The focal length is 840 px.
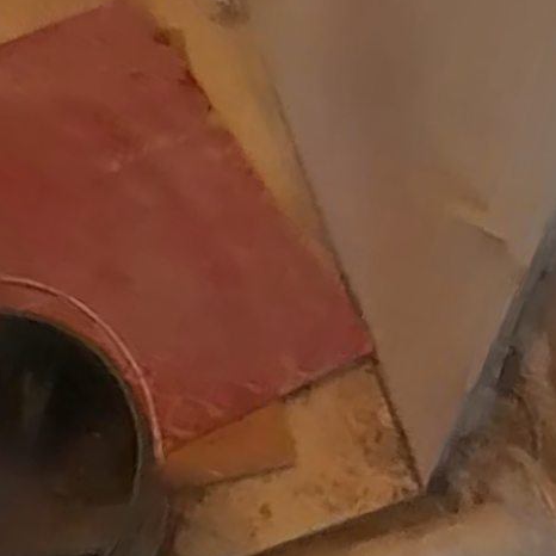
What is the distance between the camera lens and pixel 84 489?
1.689 feet

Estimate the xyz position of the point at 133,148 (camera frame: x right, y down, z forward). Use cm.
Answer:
(-13.9, -12.4, 80.7)

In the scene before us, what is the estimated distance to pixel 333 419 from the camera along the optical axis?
0.663 metres

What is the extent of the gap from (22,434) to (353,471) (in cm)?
25.8

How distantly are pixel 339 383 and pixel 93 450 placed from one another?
0.224 metres

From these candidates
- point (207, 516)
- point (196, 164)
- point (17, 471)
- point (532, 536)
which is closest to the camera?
point (532, 536)

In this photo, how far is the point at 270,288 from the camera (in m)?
0.726

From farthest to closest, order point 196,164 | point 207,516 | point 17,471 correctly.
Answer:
point 196,164, point 207,516, point 17,471

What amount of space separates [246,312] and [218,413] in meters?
0.097

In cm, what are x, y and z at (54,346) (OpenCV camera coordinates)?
(-15.1, 4.6, 55.7)

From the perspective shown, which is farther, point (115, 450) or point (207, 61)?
point (207, 61)

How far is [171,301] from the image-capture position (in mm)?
723

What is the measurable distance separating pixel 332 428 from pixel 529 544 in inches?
13.45

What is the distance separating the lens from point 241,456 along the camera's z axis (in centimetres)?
64.4

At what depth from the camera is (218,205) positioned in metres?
0.781

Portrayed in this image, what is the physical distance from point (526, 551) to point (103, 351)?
257 mm

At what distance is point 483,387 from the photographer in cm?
50.4

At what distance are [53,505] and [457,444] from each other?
0.893 ft

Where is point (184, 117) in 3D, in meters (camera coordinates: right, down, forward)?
(-0.092, -0.157, 0.828)

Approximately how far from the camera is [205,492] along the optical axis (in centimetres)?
63.1

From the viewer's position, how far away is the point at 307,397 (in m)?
0.667

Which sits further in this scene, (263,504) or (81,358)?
(263,504)
